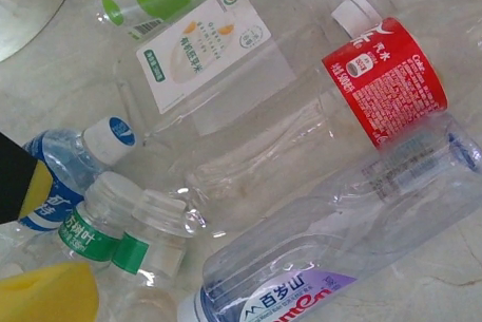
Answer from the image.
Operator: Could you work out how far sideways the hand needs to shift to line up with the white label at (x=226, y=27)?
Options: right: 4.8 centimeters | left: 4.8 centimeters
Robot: left: 4.8 centimeters
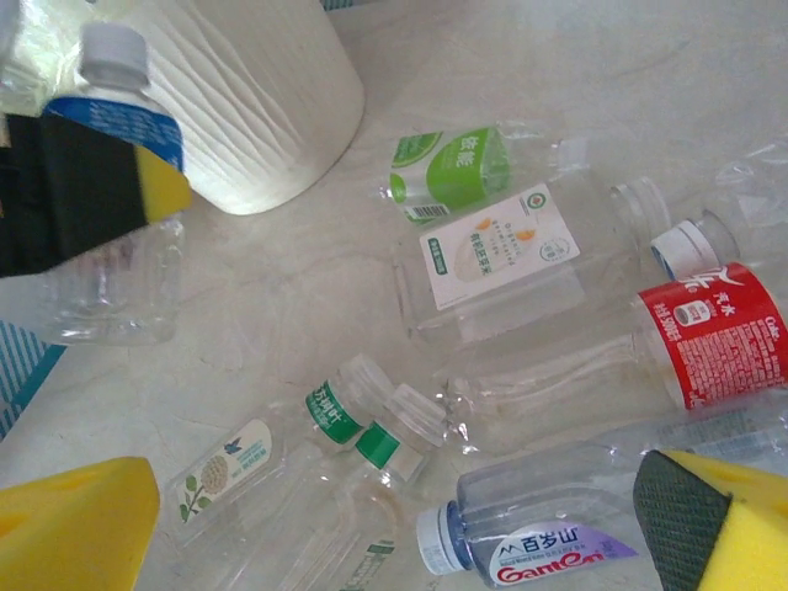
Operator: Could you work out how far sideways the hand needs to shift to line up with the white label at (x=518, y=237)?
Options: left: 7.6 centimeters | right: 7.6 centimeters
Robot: right: 7.6 centimeters
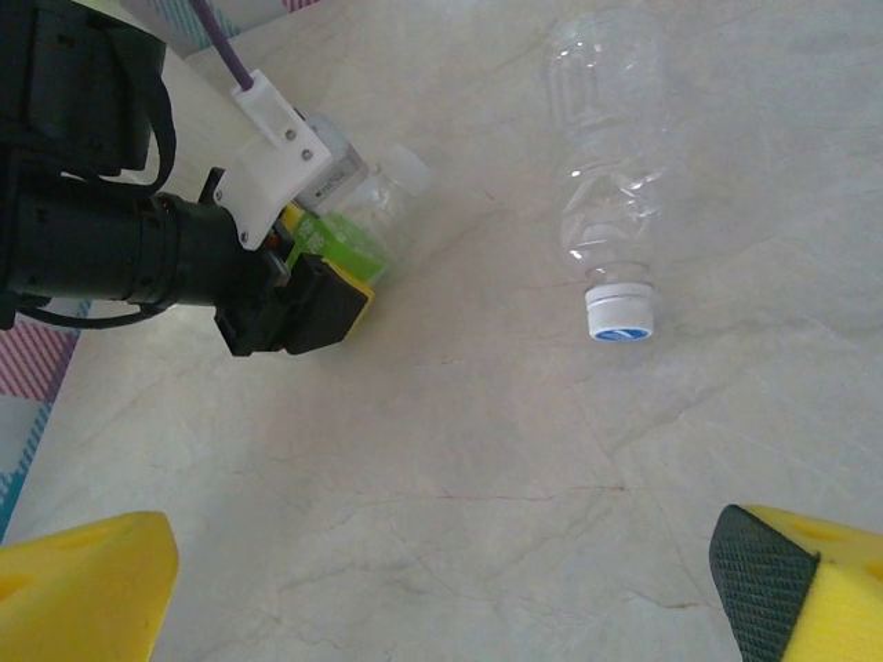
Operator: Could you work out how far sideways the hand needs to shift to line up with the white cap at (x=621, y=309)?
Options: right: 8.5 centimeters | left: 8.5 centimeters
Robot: right: 8.5 centimeters
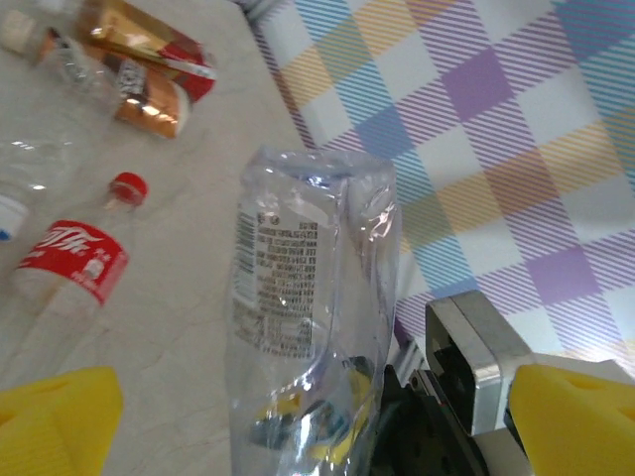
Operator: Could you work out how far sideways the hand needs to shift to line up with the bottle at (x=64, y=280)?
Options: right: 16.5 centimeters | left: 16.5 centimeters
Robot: left: 16.5 centimeters
